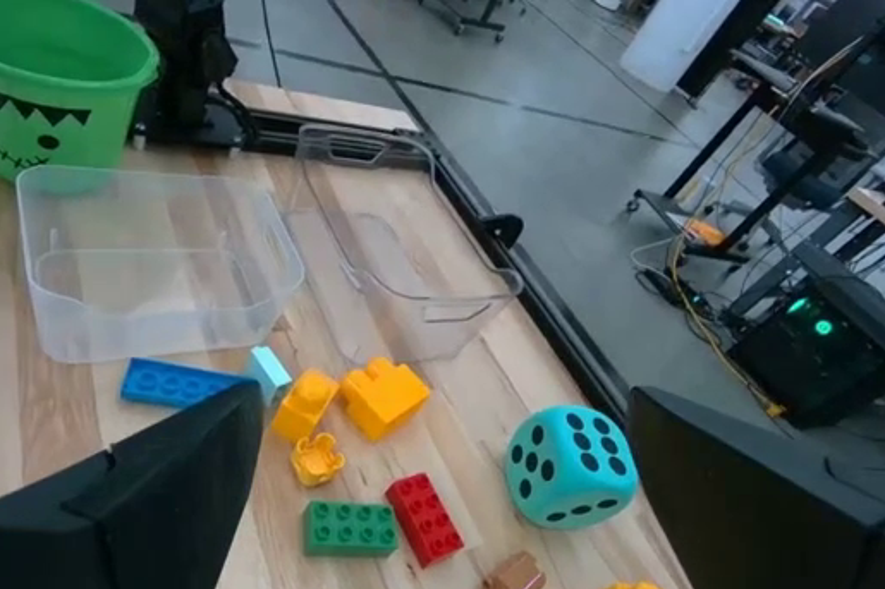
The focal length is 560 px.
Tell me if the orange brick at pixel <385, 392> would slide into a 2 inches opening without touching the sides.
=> Nope
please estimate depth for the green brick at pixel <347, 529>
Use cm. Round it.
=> Looks like 40 centimetres.
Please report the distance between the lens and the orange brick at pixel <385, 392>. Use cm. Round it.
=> The camera is 48 centimetres from the orange brick at pixel <385, 392>.
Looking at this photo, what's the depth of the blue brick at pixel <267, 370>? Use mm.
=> 448 millimetres, roughly.
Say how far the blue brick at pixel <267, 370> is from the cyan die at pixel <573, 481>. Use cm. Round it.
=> roughly 26 centimetres
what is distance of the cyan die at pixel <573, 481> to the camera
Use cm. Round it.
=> Somewhere near 44 centimetres.
